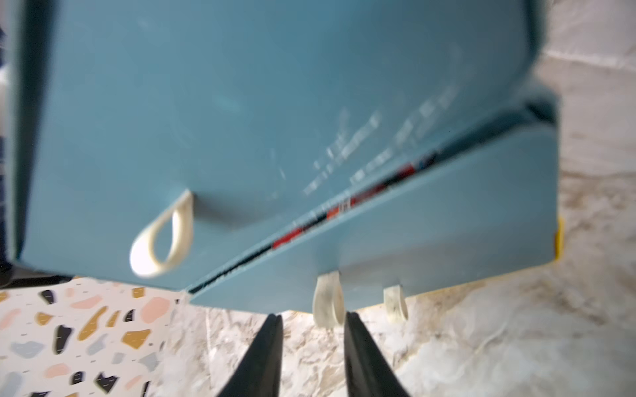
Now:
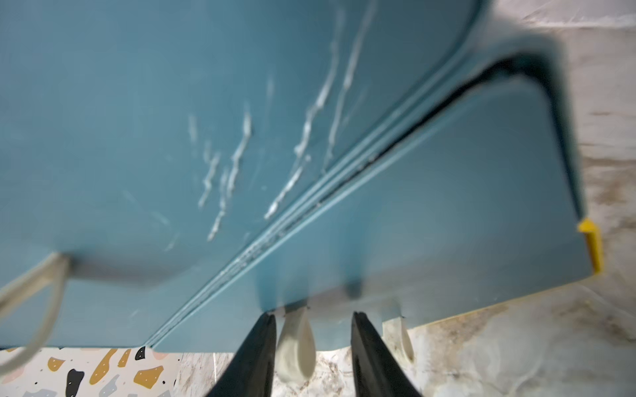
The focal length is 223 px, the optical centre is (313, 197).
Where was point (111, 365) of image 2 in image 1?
[100, 324]
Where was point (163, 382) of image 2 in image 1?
[150, 344]
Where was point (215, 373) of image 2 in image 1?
[208, 336]
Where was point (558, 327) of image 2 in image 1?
[522, 299]
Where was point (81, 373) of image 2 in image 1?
[70, 329]
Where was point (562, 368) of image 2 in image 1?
[520, 329]
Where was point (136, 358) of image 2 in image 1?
[125, 320]
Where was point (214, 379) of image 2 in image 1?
[206, 342]
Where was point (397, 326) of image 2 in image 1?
[396, 292]
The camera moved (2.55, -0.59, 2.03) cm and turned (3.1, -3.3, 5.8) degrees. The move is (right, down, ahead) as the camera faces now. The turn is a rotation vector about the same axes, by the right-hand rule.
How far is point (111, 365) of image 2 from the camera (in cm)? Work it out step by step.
Same point in image 1: (100, 324)
Lens distortion: small, but non-square pixels can throw off triangulation
Depth ≈ 49.9 cm
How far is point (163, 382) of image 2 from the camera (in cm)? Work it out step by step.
Same point in image 1: (150, 344)
Lens distortion: small, but non-square pixels can throw off triangulation
Depth ≈ 54.0 cm
